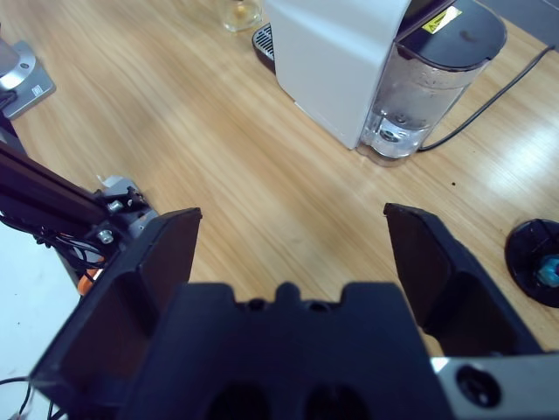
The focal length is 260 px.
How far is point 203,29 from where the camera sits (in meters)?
0.48

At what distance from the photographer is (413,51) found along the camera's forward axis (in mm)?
221

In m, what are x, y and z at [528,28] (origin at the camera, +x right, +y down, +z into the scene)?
(1.445, -1.158, 1.456)

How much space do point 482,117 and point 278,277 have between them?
1.289ft

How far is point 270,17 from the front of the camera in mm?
330

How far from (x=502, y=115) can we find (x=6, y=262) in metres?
0.77

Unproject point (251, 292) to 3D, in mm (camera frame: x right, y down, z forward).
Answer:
(-44, 88, 328)

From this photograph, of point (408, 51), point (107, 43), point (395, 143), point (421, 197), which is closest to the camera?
point (408, 51)

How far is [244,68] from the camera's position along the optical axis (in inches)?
17.57

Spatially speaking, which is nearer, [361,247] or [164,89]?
[361,247]

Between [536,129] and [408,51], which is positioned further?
[536,129]

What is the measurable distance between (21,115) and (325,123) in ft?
1.74

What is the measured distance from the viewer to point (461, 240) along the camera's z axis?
1.105 ft

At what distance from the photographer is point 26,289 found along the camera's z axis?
344 mm

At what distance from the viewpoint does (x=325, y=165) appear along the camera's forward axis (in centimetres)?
38.0

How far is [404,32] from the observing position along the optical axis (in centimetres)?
22.6

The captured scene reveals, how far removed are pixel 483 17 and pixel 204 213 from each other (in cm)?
37.0

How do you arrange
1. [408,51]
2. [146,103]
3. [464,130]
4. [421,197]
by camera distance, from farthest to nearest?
[146,103], [464,130], [421,197], [408,51]

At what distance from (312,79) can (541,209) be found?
0.36 metres

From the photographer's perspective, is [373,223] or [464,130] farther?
[464,130]

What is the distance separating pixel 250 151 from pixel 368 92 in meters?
0.18

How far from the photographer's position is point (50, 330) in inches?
12.82

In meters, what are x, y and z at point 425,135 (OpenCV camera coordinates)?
(0.169, -0.106, 0.316)
